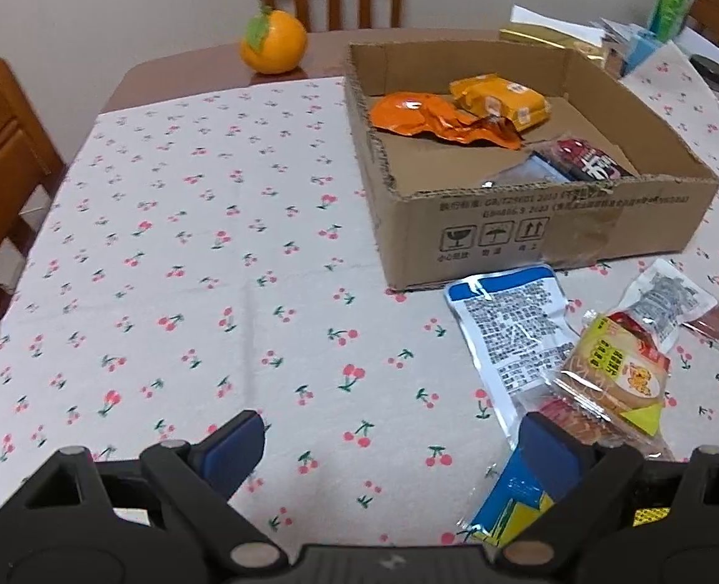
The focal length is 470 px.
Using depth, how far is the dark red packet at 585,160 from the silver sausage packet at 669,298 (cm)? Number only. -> 13.2
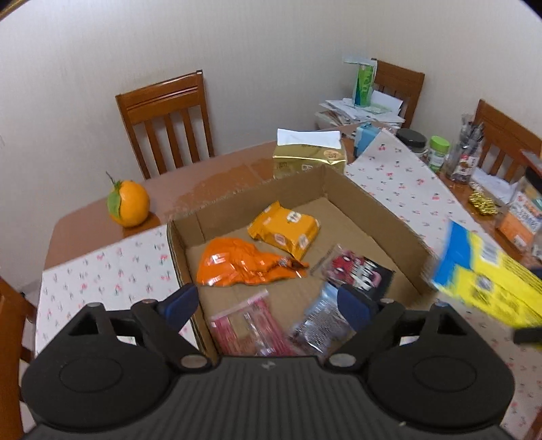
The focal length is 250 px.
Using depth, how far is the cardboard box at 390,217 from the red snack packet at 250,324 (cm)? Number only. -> 20.5
